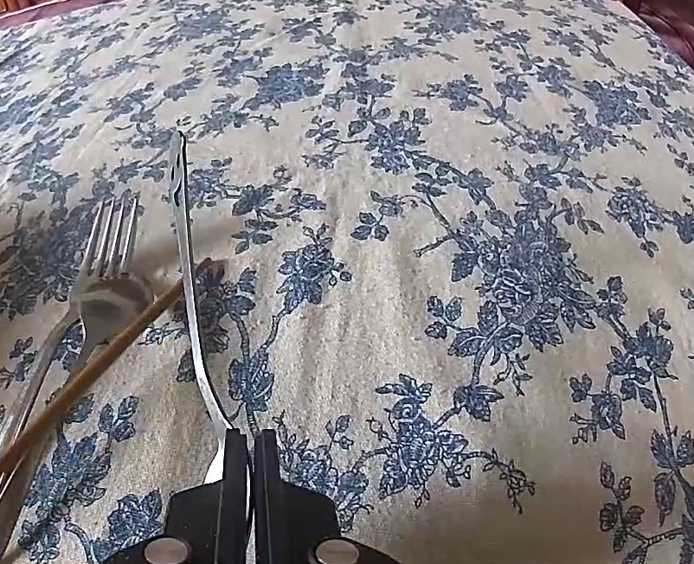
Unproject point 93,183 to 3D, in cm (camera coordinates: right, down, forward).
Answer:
(-14.3, -5.9, 27.8)

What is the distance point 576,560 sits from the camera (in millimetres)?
141

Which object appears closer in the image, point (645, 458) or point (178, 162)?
point (645, 458)

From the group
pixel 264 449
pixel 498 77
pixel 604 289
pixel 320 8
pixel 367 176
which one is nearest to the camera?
pixel 264 449

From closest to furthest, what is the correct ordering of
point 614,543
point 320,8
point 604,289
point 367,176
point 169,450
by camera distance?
point 614,543
point 169,450
point 604,289
point 367,176
point 320,8

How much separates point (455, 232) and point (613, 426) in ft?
0.365

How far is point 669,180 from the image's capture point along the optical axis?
0.883ft

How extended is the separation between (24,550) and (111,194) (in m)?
0.195

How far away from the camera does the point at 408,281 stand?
0.723 feet

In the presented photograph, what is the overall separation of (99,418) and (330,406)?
86mm

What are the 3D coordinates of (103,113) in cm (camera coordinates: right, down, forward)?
(-16.9, -12.4, 34.0)

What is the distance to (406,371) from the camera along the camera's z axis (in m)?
0.191

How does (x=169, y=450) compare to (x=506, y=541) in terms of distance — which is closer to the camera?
(x=506, y=541)

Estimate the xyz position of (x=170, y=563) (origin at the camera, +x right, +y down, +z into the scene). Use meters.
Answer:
(-0.026, 0.043, 0.070)

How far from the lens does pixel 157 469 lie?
0.540 feet

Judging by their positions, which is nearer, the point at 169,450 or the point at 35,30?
the point at 169,450

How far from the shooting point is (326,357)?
0.642ft

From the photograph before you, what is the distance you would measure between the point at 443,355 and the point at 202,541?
0.433 ft

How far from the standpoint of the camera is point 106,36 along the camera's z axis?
0.463 meters

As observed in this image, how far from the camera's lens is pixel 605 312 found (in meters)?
0.207

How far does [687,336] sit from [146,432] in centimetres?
22.4

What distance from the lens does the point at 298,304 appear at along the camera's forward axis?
0.214m

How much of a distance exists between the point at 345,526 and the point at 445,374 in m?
0.066
